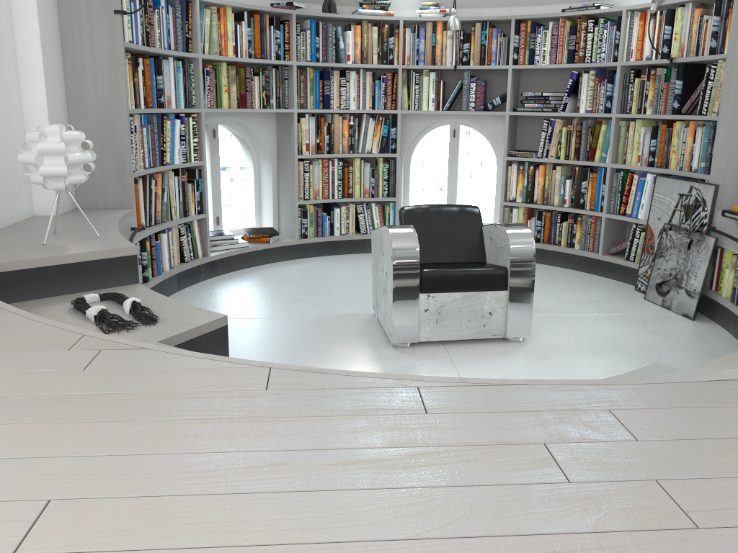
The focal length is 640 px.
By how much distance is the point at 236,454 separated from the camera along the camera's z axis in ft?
3.84

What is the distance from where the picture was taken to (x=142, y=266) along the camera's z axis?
13.6ft

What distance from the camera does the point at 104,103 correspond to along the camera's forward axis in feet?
12.2

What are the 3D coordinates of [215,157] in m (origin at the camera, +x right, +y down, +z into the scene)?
(-2.27, -1.48, 9.43)

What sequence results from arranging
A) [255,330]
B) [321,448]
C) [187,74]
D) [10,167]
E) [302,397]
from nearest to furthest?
[321,448], [302,397], [10,167], [255,330], [187,74]

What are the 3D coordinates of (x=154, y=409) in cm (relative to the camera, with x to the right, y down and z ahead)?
(-45, 32, 134)

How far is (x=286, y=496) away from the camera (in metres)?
1.05

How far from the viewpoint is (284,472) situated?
44.0 inches

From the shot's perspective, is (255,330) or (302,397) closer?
(302,397)

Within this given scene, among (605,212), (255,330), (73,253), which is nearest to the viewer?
(73,253)

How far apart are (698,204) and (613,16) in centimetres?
177

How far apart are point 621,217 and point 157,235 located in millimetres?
3446

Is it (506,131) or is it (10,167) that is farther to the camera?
(506,131)

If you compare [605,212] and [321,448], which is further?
[605,212]

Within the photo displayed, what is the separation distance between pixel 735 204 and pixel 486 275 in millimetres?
1889

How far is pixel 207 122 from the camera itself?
5.29m

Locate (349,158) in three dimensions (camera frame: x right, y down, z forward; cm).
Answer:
(-18, -90, 584)

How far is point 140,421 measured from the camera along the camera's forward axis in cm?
129

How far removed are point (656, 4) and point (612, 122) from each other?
36.4 inches

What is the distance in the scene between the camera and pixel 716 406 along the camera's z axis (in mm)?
1388

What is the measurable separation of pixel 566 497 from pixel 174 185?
397 centimetres

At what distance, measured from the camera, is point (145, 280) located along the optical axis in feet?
13.7

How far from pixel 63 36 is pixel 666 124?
13.1 feet
